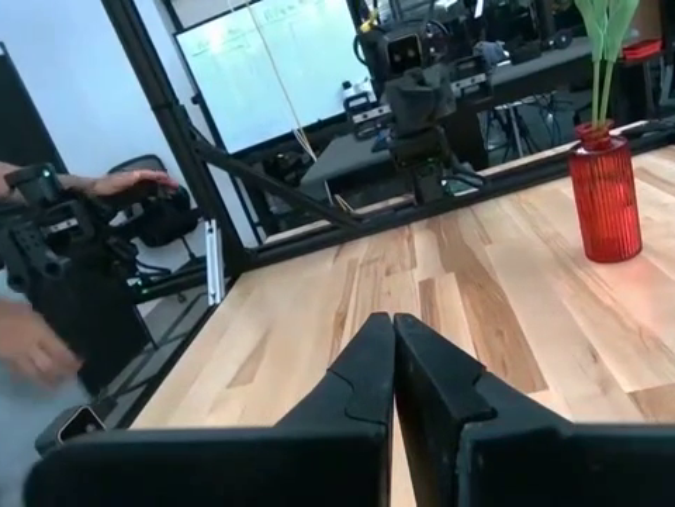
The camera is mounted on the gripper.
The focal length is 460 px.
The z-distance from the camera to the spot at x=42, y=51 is 278.8 cm.
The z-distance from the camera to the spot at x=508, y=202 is 69.8 cm.
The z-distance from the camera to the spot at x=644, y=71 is 290.1 cm.
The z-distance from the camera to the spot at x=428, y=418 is 7.3 cm.
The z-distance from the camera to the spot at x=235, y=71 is 313.4 cm.
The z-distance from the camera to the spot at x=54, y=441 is 41.2 cm.
